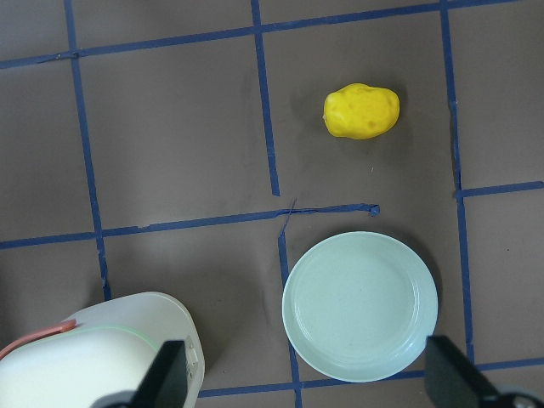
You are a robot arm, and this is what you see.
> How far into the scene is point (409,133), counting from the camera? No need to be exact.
Around 504 millimetres.
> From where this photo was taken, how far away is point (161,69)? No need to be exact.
Around 508 millimetres.
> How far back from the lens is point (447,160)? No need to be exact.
Around 505 millimetres.
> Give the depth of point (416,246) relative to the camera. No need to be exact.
Around 515 millimetres.
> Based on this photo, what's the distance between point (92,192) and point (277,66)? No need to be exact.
Around 295 millimetres.
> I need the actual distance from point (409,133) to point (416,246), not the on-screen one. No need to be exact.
Around 146 millimetres.
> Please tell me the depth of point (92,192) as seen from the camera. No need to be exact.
Around 527 millimetres.
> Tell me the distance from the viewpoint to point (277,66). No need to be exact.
Around 503 millimetres.
